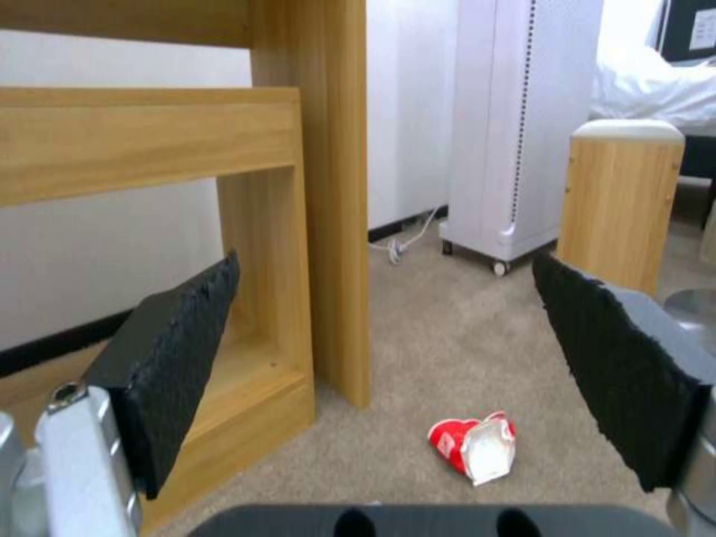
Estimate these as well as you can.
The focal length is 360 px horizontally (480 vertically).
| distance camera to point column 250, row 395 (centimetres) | 63.5 |
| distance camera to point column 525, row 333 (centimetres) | 97.6 |
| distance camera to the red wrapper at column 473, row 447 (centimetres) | 60.1 |
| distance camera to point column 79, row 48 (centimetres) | 84.3 |
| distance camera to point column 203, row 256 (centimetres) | 112.5 |
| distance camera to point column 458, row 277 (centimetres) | 128.4 |
